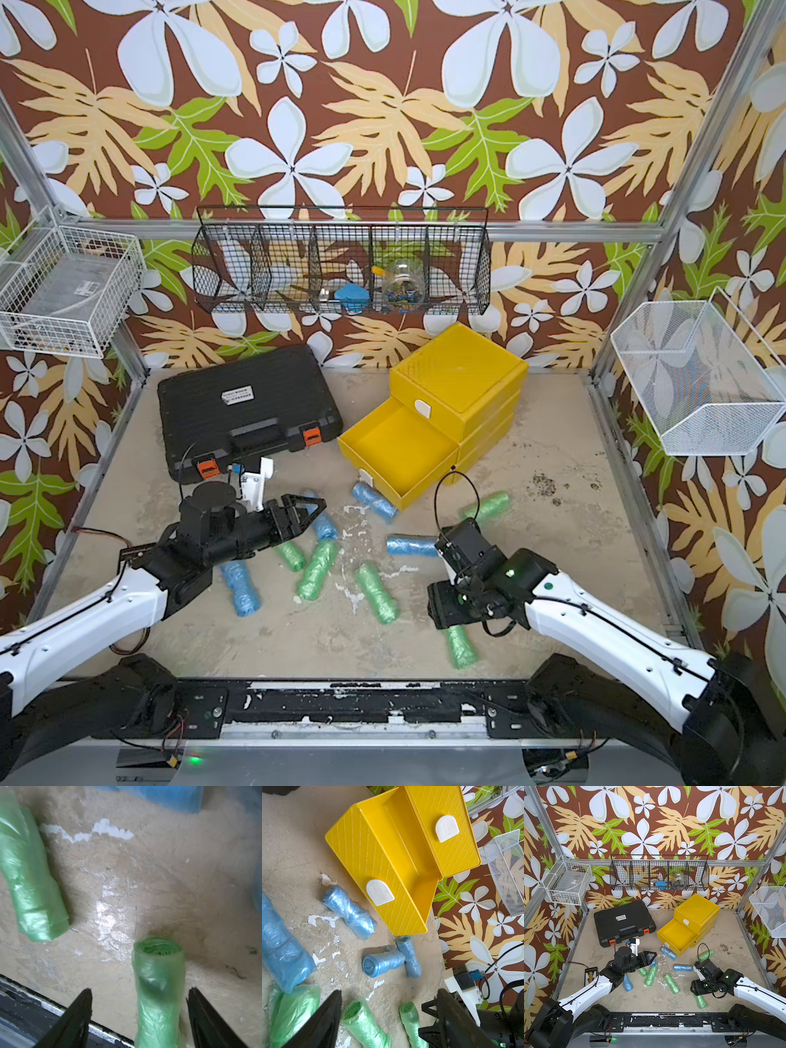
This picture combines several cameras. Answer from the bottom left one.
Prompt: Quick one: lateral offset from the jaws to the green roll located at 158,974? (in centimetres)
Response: 1.2 cm right

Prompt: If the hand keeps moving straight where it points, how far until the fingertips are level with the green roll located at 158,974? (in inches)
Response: 0.5 in

